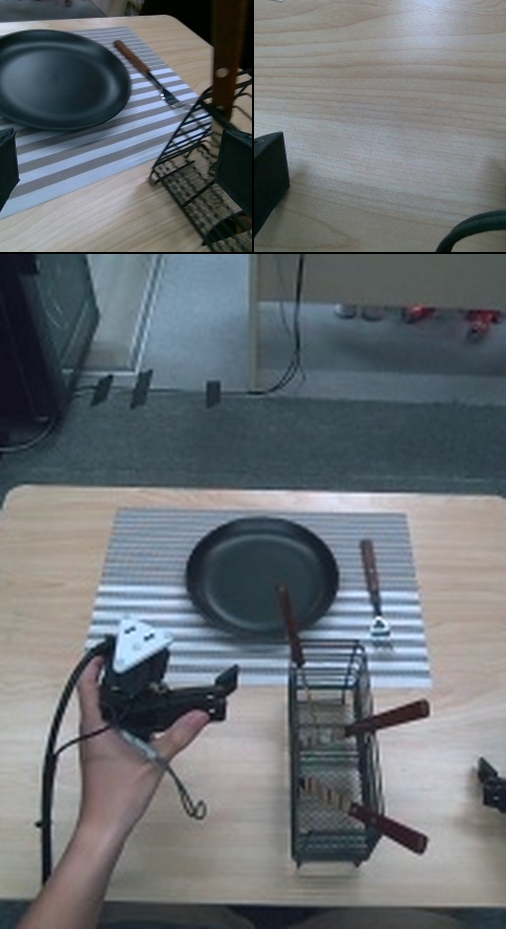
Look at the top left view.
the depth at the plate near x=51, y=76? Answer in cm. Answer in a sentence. Along the camera's viewing axis, the plate near x=51, y=76 is 32.0 centimeters out.
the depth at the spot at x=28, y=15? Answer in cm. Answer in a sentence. Along the camera's viewing axis, the spot at x=28, y=15 is 184.2 centimeters out.
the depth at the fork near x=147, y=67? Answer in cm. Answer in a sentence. Along the camera's viewing axis, the fork near x=147, y=67 is 40.5 centimeters out.
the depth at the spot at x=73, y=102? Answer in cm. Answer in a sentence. Along the camera's viewing axis, the spot at x=73, y=102 is 30.1 centimeters out.
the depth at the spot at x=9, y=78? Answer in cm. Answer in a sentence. Along the camera's viewing axis, the spot at x=9, y=78 is 29.1 centimeters out.
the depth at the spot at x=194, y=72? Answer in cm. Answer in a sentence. Along the camera's viewing axis, the spot at x=194, y=72 is 45.1 centimeters out.
